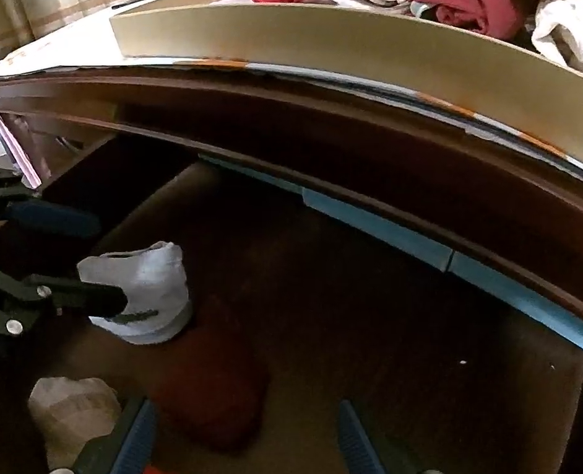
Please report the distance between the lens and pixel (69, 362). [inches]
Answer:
8.8 inches.
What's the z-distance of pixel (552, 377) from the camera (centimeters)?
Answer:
20.0 centimeters.
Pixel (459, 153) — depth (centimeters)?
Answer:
12.0 centimeters.
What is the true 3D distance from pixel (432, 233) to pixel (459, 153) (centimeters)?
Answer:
4.9 centimeters.
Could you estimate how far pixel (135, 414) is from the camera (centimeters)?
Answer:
9.0 centimeters.
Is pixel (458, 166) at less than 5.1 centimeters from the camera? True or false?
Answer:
False.
